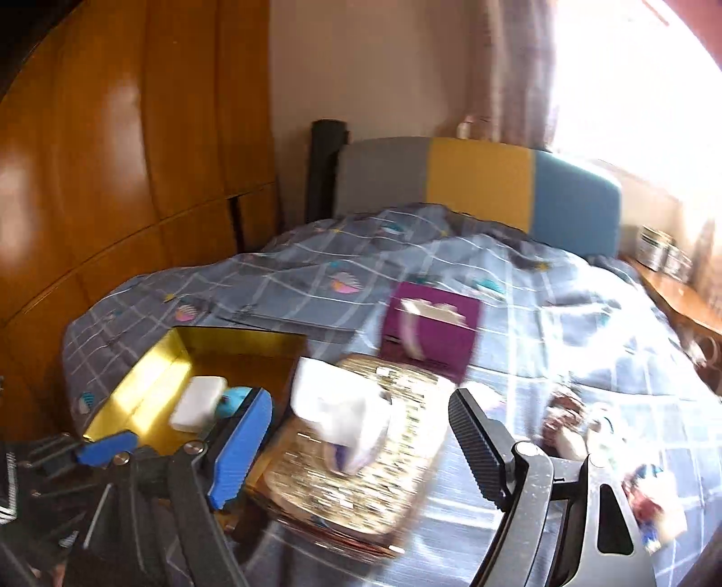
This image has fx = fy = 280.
Q1. whats closer to the camera the glittery gold tissue box or pixel column 355, row 306
Tell me briefly.
A1. Pretty sure it's the glittery gold tissue box.

